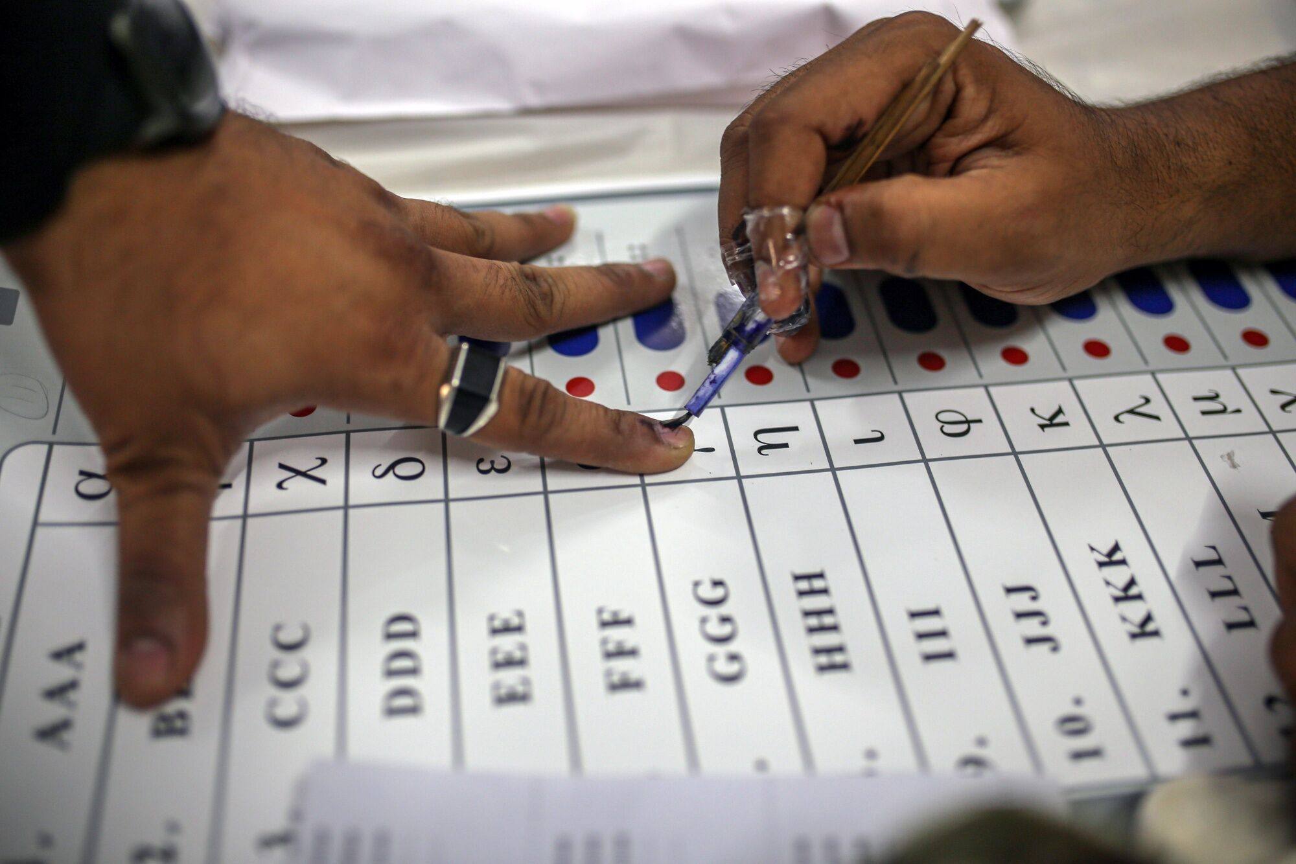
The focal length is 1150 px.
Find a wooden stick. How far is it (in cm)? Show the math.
Location: (899, 111)
Opposite edges: (827, 192), (976, 19)
Size in the image = √((976 - 827)² + (192 - 19)²) = 228 px
True size ≈ 5.0 cm
Distance from the camera = focal length · true size / size in the image = 1150 · 5.0 / 228 = 25.2 cm
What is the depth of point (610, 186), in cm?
34.1
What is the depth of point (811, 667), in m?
0.236
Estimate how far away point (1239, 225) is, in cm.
30.5
